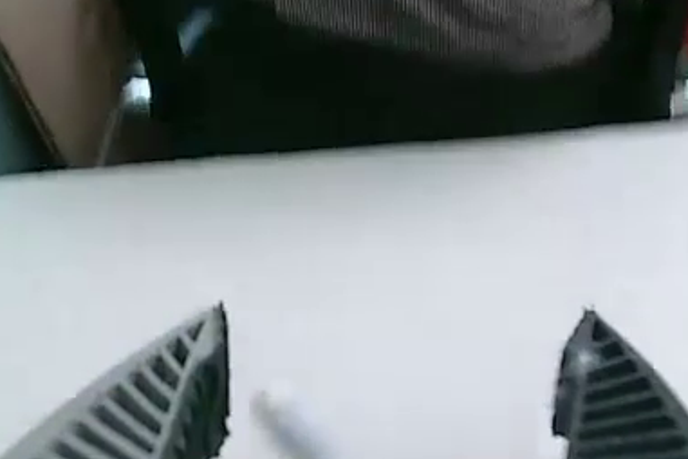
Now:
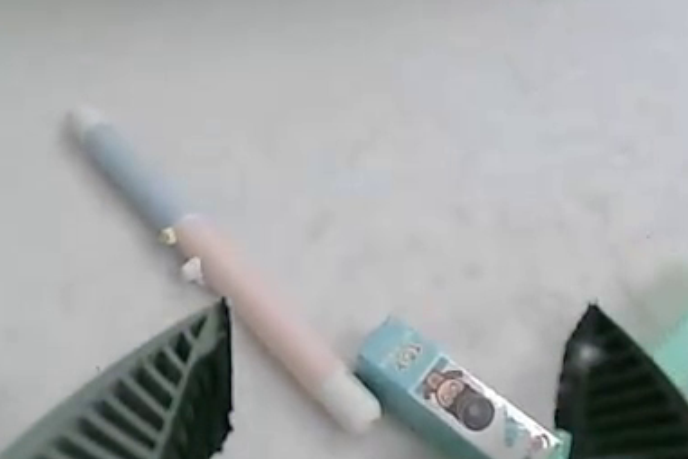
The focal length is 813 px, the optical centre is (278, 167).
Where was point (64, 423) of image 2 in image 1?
on the gripper
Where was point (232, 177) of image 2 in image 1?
[372, 420]
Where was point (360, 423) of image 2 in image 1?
out of view
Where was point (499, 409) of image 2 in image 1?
out of view
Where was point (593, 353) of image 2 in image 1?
on the gripper
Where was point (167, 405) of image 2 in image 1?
on the gripper
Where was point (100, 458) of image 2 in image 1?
on the gripper
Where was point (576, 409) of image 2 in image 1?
on the gripper
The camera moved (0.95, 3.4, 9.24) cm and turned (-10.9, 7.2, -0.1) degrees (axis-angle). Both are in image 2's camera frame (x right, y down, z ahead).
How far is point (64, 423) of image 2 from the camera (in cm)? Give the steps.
In image 1: it moves with the camera, so can't triangulate
Depth by eye ≈ 9.8 cm
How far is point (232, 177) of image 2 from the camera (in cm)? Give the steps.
In image 1: (372, 420)
Lens distortion: small
Corrected for the turn = (372, 420) rotated by (10.9, -7.2, 0.1) degrees = (267, 257)
Shift in y = 257 − 177 = 80 px
Pixels from centre = 257 − 167 = 90 px
Depth = (focal length × move down − pixels from centre × move ahead) / shift = (813 × 3.4 − 90 × 9.24) / 80 = (2764.2 − 831.6) / 80 = 1932.6 / 80 = 24.2 cm
